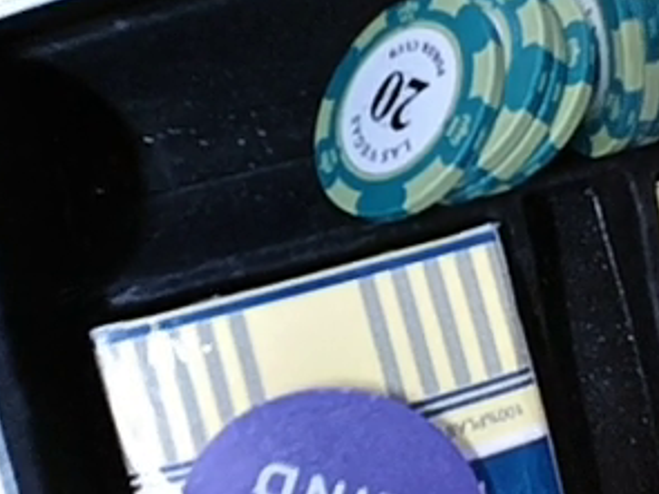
**Question:** Camera distance of point (23,300) in centimeters?
**Answer:** 10.6

**Question:** distance camera point (302,242)
(in centimeters)
**Answer:** 12.0

**Question:** Camera-to-point (608,137) range in centimeters?
**Answer:** 11.4

**Question:** closer to camera: point (400,264) or point (552,309)?
**Answer:** point (400,264)

**Question:** Please determine how far apart point (302,242) and point (552,309) are. (in centimeters)
**Answer:** 4.9

**Question:** I'd like the distance from the camera to point (443,278). (in centimeters)
**Answer:** 11.5

**Question:** So how far is point (400,264) from point (443,278) in centimeters?
**Answer:** 0.7

**Question:** From where this photo was taken, how far away is point (237,300) in centimeters?
**Answer:** 11.5

